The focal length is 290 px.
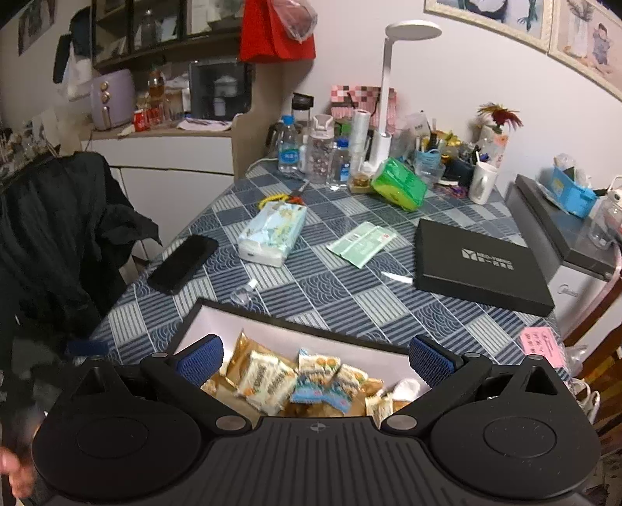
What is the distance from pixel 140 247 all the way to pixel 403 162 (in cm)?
136.5

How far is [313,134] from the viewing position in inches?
28.16

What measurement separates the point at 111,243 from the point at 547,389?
2.348ft

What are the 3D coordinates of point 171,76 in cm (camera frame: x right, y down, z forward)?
(-68.0, -89.0, 100.9)

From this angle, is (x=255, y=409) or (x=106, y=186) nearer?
(x=255, y=409)

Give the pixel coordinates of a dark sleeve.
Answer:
(27,350)

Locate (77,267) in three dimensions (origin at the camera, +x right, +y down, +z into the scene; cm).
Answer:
(-49.6, -0.3, 44.9)

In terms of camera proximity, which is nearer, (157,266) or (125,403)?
(125,403)

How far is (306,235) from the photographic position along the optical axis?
0.623 m

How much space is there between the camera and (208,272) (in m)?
0.521

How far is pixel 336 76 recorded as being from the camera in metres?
0.969

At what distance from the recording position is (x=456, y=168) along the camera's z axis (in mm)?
874

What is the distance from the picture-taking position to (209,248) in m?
0.555

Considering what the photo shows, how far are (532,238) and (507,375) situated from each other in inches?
39.90

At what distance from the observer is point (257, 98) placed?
2.939 ft

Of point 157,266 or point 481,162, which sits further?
point 481,162

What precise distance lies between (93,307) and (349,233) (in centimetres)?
57.0

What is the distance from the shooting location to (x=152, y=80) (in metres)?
0.865
